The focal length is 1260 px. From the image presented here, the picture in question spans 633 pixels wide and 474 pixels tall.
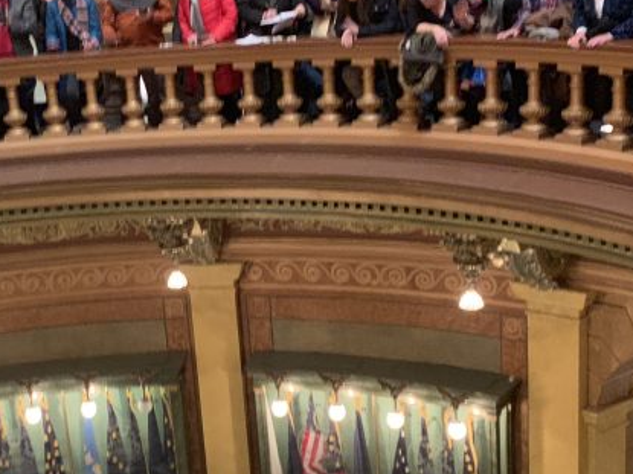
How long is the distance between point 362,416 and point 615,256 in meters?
2.90

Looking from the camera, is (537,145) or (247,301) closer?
(537,145)

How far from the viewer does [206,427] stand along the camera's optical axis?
35.1 ft

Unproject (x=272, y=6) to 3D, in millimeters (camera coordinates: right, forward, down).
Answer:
(-346, 9733, -1747)

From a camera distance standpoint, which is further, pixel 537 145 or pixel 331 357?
pixel 331 357

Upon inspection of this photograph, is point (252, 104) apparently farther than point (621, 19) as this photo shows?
Yes

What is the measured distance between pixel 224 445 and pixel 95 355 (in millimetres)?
1345

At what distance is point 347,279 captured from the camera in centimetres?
1005

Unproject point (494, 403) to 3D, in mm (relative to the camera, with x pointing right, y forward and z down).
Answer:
(1291, 9445, 1221)

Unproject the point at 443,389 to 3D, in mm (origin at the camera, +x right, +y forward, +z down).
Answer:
(936, 9624, 1146)

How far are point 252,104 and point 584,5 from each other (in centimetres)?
265

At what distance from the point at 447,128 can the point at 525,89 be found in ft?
1.91

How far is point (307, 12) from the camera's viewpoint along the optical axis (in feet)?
31.7

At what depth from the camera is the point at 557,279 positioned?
896cm

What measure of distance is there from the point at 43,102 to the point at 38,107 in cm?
6

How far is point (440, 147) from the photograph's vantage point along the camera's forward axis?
8726 millimetres

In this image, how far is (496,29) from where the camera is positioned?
28.8ft

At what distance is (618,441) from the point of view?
9.43 meters

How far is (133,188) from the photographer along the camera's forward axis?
31.0 ft

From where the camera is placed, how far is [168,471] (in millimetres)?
10806

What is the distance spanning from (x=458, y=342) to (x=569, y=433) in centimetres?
106
